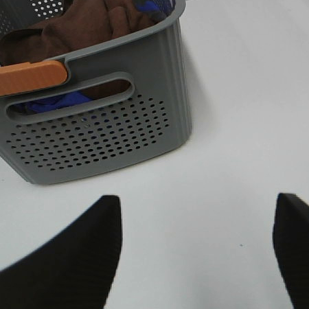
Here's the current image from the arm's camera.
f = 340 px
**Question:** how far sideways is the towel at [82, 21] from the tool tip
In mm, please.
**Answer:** 136 millimeters to the left.

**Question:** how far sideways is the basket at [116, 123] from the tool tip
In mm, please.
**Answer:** 84 millimeters to the left.

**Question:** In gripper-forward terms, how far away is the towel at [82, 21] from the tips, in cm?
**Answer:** 34.0 centimeters.

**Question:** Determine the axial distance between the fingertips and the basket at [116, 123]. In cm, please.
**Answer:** 24.8 centimeters.

